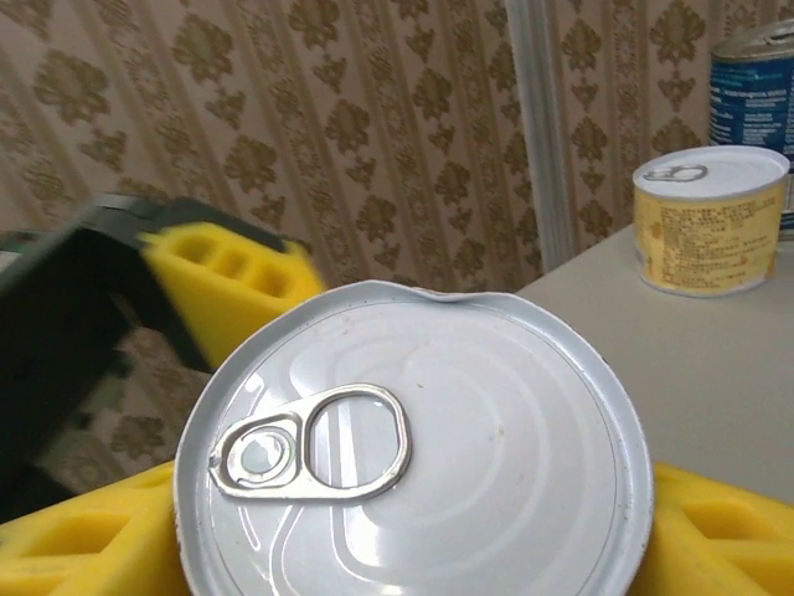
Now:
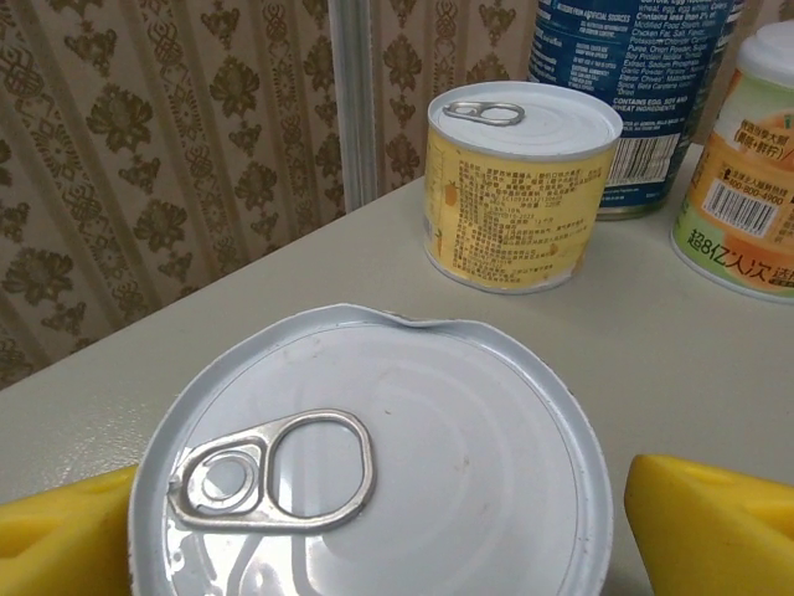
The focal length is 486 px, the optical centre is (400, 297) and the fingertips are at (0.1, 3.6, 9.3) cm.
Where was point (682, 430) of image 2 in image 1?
out of view
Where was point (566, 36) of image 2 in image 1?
[735, 111]
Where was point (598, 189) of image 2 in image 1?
[775, 213]
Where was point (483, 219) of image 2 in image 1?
[683, 244]
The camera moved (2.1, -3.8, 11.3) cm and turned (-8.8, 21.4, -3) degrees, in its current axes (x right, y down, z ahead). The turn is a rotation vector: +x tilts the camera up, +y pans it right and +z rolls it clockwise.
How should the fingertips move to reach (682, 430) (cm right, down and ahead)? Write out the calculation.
Same point in image 1: out of view, so can't triangulate
Depth by eye ≈ 15.2 cm
Right of the camera = (x − centre x) × depth / focal length = (682 − 400) × 15.2 / 486 = 8.8 cm
Down from the camera = (y − centre y) × depth / focal length = (430 − 297) × 15.2 / 486 = 4.2 cm
From the fingertips = (right, down, depth) − fingertips = (8.8, 4.2, 15.2) − (0.1, 3.6, 9.3) = (8.7, 0.6, 5.9) cm
Between the fingers? no
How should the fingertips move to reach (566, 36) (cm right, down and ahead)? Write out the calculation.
Same point in image 1: (735, 111)
Lens distortion: small
With the camera's turn undone = (735, 111) rotated by (8.8, -21.4, 3) degrees = (535, 71)
Shift in y = 71 − 36 = 35 px
Pixels from centre = 71 − 297 = -226 px
Depth = (focal length × move down − pixels from centre × move ahead) / shift = (486 × (-3.8) − (-226) × 11.3) / 35 = (-1846.8 − (-2553.8)) / 35 = 707 / 35 = 20.2 cm
Right of the camera ≈ 7.0 cm
Down from the camera ≈ -11.0 cm
From the fingertips = (right, down, depth) − fingertips = (7.0, -11.0, 20.2) − (0.1, 3.6, 9.3) = (6.9, -14.6, 10.9) cm
Between the fingers? no
